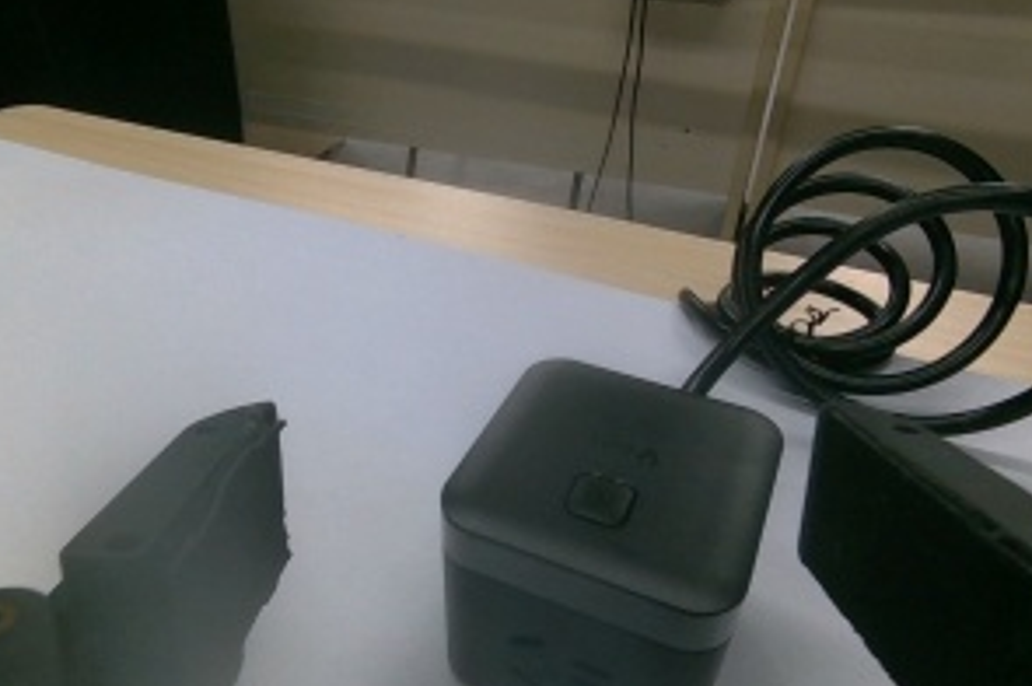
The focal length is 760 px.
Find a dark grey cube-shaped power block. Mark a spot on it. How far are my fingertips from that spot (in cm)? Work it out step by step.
Where the fingertips would meet: at (534, 446), depth ≈ 11.2 cm
Dark grey cube-shaped power block: at (610, 547), depth ≈ 14.0 cm
Ahead = object depth - fingertip depth = 14.0 - 11.2 = 2.8 cm
Right of the fingertips ≈ 1.6 cm
Down from the fingertips ≈ 2.0 cm
Total distance = sqrt(ahead^2 + right^2 + down^2) = sqrt(2.8^2 + 1.6^2 + 2.0^2) = 3.8 cm
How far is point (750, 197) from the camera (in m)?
1.385
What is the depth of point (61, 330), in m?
0.296
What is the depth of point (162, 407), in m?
0.260
